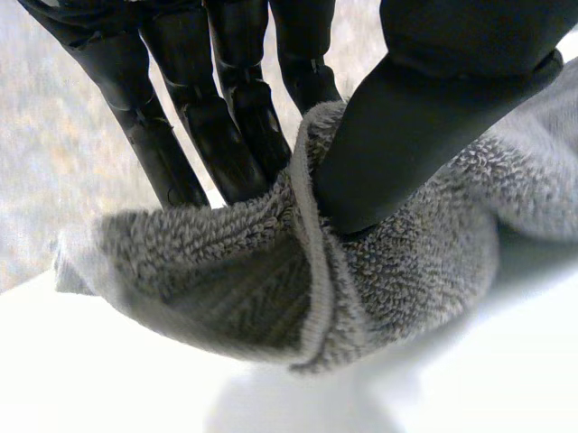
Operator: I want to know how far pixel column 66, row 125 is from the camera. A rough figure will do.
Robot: Around 55cm.
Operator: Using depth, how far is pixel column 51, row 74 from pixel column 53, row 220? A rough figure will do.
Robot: Around 23cm.
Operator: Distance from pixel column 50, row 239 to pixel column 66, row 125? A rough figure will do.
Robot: Around 19cm.
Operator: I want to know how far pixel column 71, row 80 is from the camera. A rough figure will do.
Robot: Around 54cm.
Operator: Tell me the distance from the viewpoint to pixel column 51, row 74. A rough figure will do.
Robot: Around 53cm.
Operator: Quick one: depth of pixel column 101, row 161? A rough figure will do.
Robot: Around 58cm.
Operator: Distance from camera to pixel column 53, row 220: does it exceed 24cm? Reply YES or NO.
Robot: YES.
